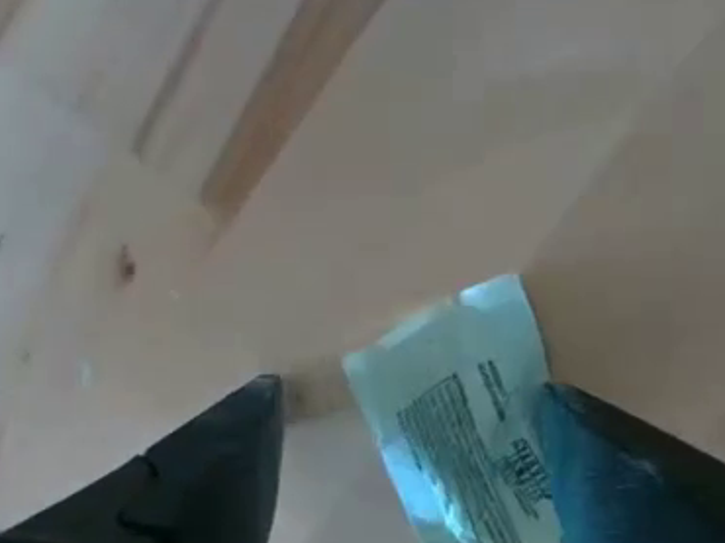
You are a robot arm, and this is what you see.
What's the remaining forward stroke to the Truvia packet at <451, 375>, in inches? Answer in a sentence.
Depth-wise, along the approach, the Truvia packet at <451, 375> lies in front of the fingers by 0.2 inches.
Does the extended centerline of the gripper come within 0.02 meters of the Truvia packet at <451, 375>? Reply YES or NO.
YES
